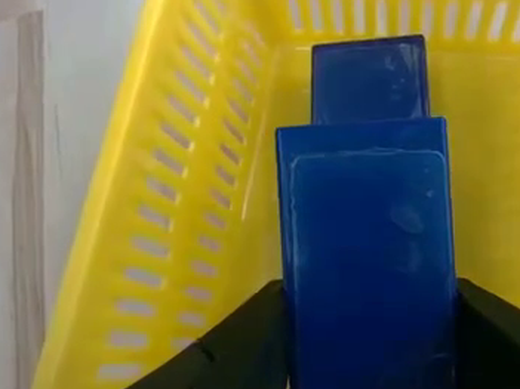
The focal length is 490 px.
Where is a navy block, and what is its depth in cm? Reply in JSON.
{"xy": [371, 280], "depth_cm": 9.2}
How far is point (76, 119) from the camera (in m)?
0.18
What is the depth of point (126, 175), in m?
0.11
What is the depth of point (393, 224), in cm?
9.3
